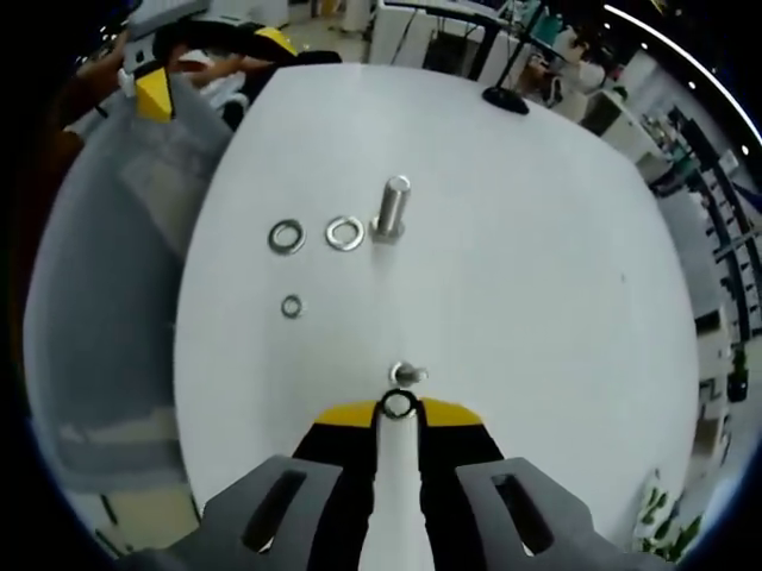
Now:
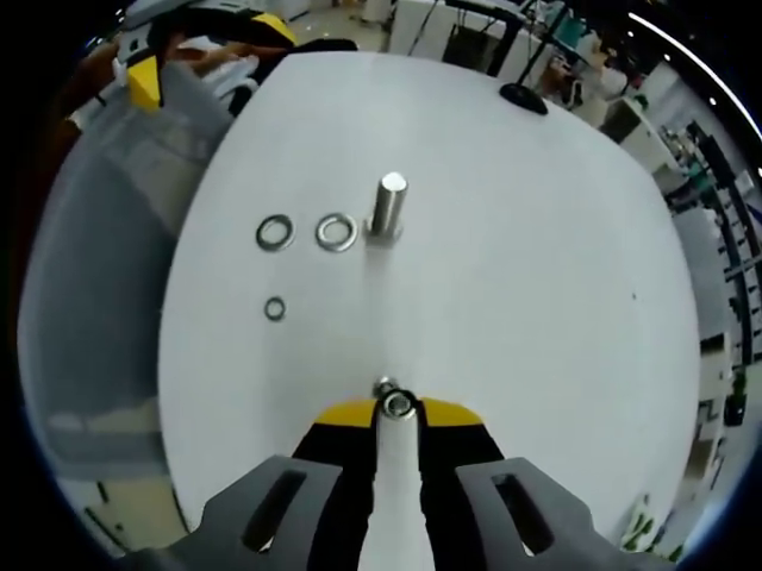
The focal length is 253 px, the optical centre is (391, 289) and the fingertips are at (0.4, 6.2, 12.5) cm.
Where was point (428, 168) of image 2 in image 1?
[422, 171]
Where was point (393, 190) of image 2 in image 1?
[399, 191]
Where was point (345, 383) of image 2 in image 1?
[354, 382]
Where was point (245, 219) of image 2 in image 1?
[256, 225]
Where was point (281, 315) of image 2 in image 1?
[297, 313]
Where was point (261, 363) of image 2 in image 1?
[278, 360]
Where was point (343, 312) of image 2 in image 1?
[355, 307]
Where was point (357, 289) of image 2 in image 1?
[365, 288]
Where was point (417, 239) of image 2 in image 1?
[419, 238]
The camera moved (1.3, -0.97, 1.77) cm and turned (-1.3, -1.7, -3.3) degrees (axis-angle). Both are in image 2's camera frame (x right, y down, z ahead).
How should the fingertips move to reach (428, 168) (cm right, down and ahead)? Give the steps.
In image 1: (422, 171)
Lens distortion: small
Corrected for the turn = (422, 171) rotated by (1.3, 1.7, 3.3) degrees = (437, 166)
Parallax in x = 437 - 428 = 9 px, too small to triangulate
Estimated depth ≈ 24.4 cm
Right of the camera ≈ 3.9 cm
Down from the camera ≈ -12.9 cm
Offset = (right, down, depth) - fingertips = (3.9, -12.9, 24.4) - (0.4, 6.2, 12.5) = (3.5, -19.1, 11.9) cm
Is that point where the fingertips would close? no
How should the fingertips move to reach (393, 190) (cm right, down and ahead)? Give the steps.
In image 1: (399, 191)
Lens distortion: too large to triangulate
Estimated depth ≈ 14.9 cm
Right of the camera ≈ 0.1 cm
Down from the camera ≈ -6.2 cm
Offset = (right, down, depth) - fingertips = (0.1, -6.2, 14.9) - (0.4, 6.2, 12.5) = (-0.3, -12.4, 2.4) cm
Is that point where the fingertips would close? no
